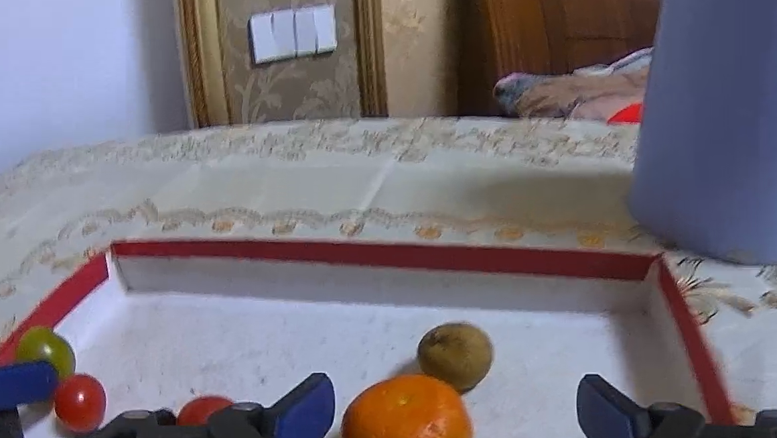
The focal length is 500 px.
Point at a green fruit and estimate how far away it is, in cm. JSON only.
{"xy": [456, 351], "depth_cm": 19.4}
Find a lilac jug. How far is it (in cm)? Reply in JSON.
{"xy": [739, 148], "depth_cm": 27.0}
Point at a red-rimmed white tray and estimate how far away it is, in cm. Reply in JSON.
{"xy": [169, 323], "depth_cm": 24.4}
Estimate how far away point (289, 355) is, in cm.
22.5
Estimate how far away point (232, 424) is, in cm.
8.3
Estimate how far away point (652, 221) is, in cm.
33.0
